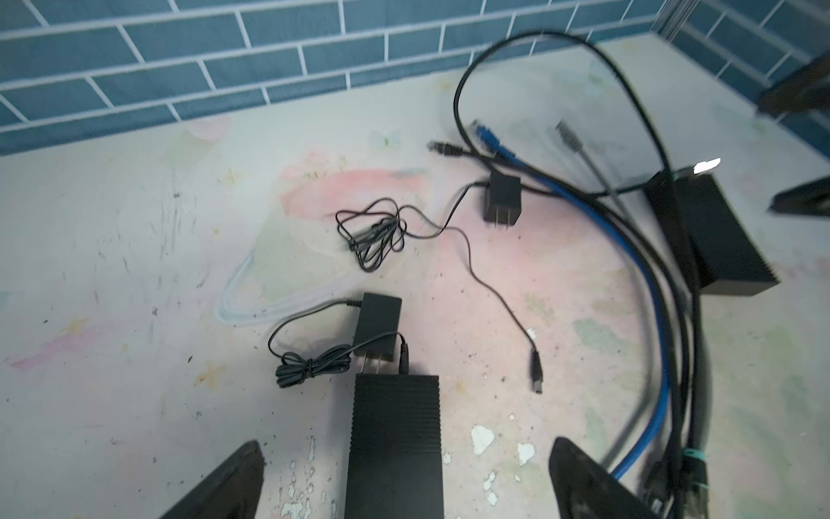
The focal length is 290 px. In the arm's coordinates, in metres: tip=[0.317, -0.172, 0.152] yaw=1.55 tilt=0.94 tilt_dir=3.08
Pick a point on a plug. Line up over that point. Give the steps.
Plug: at (502, 193)
Spot straight below the gripper: (392, 449)
Error right in the image ≈ 0.120 m
Error up in the image ≈ 0.230 m
Image right, in the arm's axes = (cos(yaw), sin(yaw)) = (cos(1.55), sin(1.55)) = (0.021, 1.000)
Image up, in the arm's axes = (-sin(yaw), cos(yaw)) = (-1.000, 0.021)
Move = error right · image right + error up · image up = 0.120 · (0.021, 1.000) + 0.230 · (-1.000, 0.021) = (-0.227, 0.125) m
Goal = tip + move = (0.317, -0.172) + (-0.227, 0.125) = (0.090, -0.047) m
Length of the move = √((-0.227)² + 0.125²) = 0.259 m
Lined up already (within 0.02 m)? 0.259 ≥ 0.02, so no
